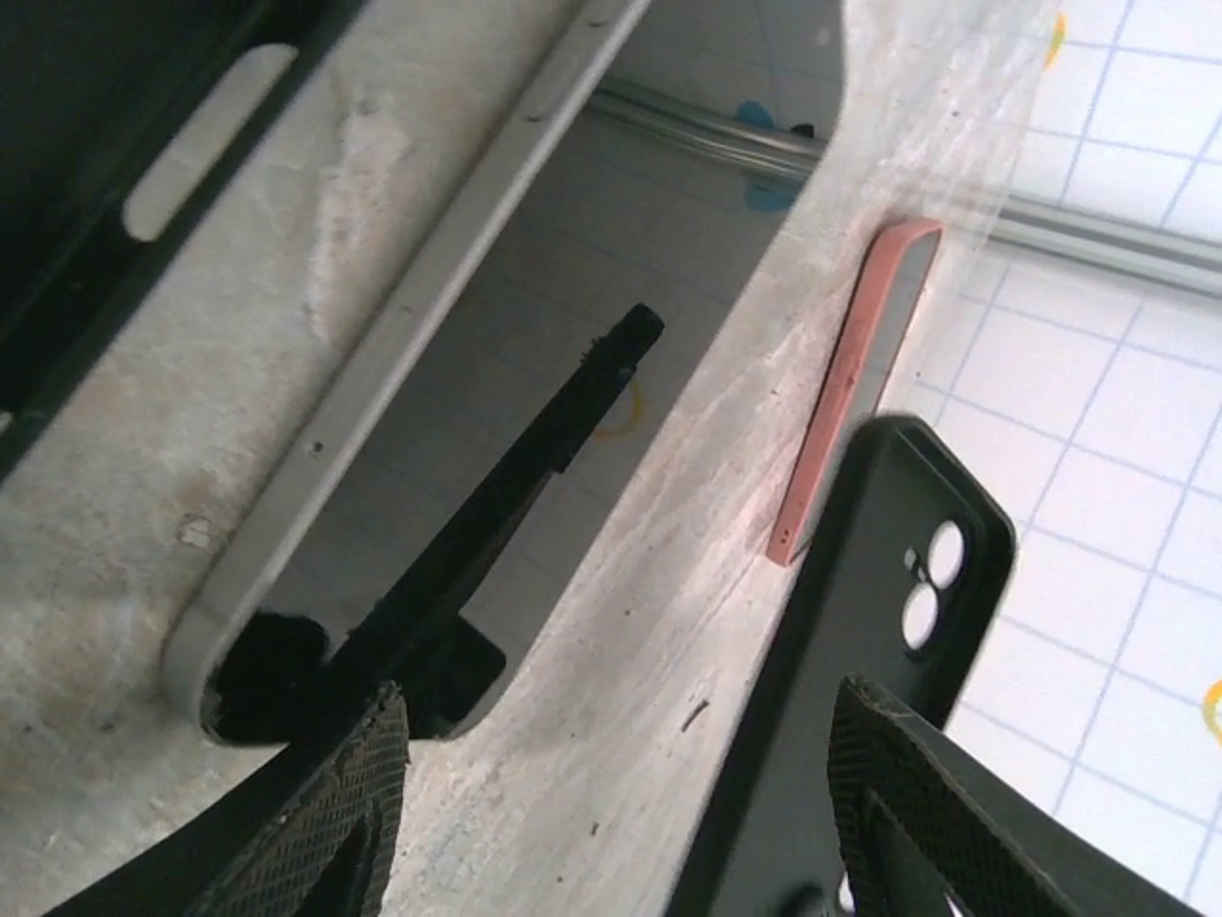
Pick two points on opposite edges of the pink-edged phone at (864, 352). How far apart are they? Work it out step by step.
True span ≈ 14.7 cm
Endpoints: (787, 564), (913, 220)
Apparent span = √((913 − 787)² + (564 − 220)²) = 366 px
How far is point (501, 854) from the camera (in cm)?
19.9
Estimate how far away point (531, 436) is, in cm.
12.0
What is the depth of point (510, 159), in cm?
8.9
